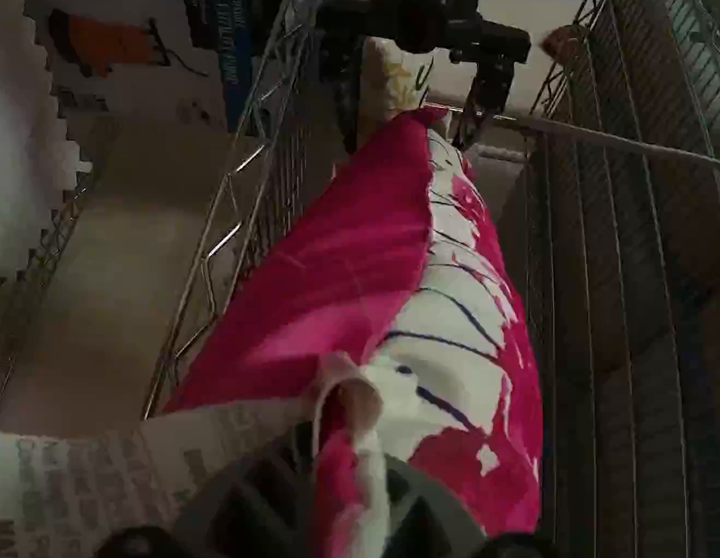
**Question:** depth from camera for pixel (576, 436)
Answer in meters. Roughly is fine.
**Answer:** 0.61 meters.

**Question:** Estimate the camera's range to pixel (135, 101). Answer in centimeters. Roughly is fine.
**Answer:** 66 centimeters.

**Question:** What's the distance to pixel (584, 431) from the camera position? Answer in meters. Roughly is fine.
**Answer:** 0.60 meters.

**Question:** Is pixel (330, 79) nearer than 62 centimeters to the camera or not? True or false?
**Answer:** True.

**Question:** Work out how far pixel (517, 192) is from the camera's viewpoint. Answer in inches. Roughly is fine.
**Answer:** 40 inches.

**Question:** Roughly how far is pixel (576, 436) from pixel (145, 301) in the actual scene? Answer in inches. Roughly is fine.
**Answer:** 25 inches.

